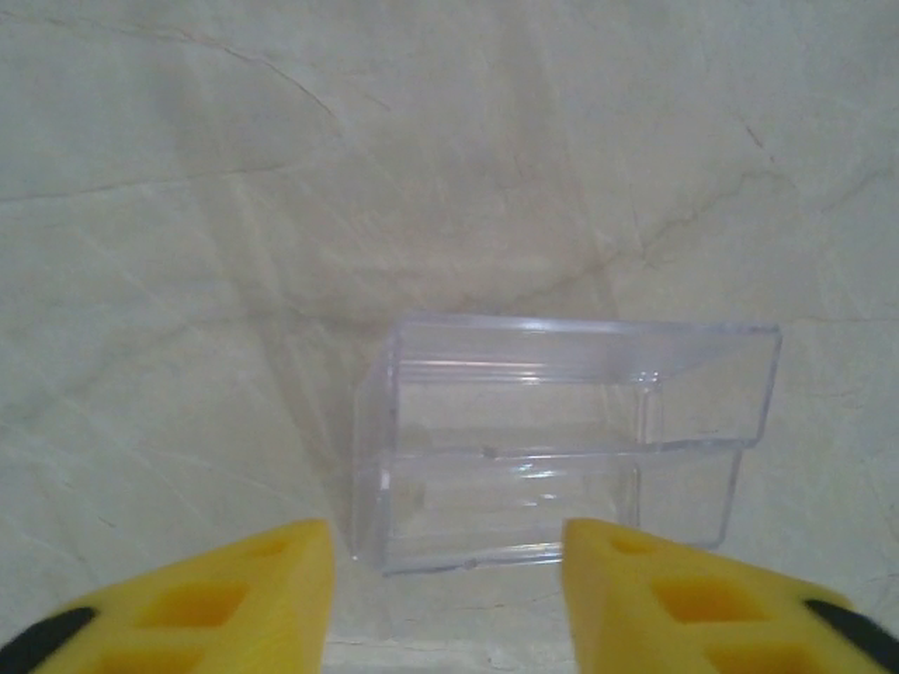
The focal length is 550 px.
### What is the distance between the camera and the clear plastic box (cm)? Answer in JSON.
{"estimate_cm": 18.9}

